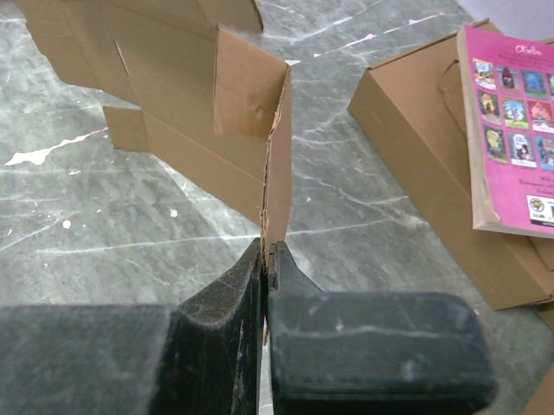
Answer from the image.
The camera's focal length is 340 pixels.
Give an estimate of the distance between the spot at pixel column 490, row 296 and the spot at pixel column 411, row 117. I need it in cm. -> 18.3 cm.
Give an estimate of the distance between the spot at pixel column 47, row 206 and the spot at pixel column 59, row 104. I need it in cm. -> 11.6 cm.
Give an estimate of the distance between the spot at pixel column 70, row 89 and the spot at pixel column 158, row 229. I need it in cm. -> 19.0 cm.
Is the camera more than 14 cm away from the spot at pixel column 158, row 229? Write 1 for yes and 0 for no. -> 1
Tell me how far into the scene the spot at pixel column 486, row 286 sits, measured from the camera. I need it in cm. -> 31.5 cm.
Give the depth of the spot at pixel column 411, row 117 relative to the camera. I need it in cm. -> 32.0 cm.
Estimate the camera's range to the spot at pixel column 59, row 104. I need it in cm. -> 35.1 cm.
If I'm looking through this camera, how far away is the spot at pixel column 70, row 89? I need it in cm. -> 36.0 cm.
